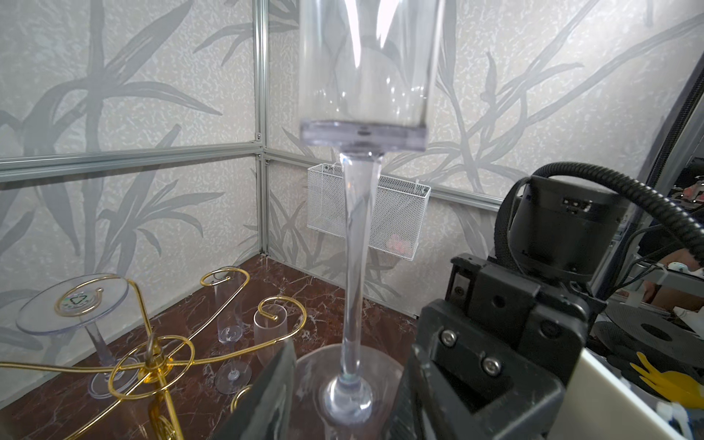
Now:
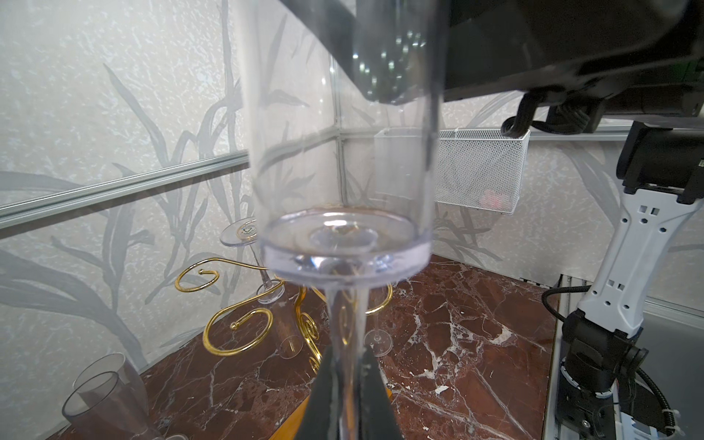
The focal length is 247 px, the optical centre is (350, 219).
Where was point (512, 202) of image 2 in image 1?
[412, 249]
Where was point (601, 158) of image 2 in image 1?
[478, 220]
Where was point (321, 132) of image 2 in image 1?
moved
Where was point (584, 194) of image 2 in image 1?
[465, 247]
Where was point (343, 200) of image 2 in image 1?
moved
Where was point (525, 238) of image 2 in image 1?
[420, 279]
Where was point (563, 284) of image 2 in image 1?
hidden
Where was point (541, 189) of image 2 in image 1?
[435, 238]
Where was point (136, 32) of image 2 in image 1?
out of view
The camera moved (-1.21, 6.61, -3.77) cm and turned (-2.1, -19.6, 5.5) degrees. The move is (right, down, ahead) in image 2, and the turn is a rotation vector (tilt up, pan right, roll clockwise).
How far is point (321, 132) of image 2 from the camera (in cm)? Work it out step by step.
Same point in image 1: it moved, so can't triangulate
Depth ≈ 7.6 cm
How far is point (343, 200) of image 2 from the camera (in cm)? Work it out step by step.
Same point in image 1: it moved, so can't triangulate
Depth ≈ 8.0 cm
